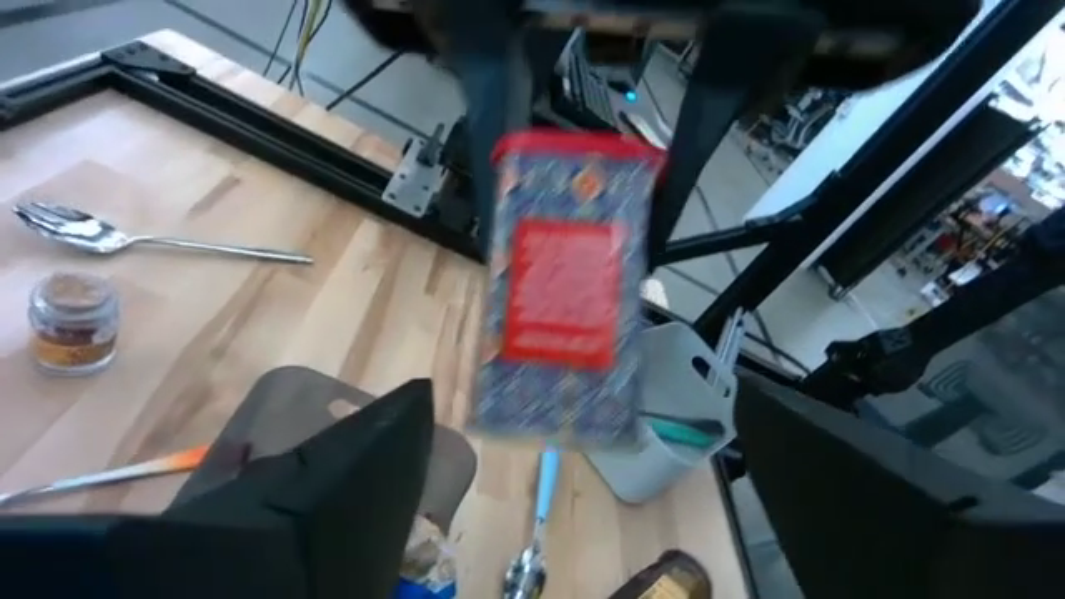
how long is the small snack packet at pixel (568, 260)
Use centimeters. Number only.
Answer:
7.9
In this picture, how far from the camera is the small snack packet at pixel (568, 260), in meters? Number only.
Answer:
0.137
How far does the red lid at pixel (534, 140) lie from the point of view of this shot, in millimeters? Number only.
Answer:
141
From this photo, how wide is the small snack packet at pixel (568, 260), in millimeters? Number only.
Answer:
38
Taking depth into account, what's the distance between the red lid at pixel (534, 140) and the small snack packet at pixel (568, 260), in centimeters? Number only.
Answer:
3.3
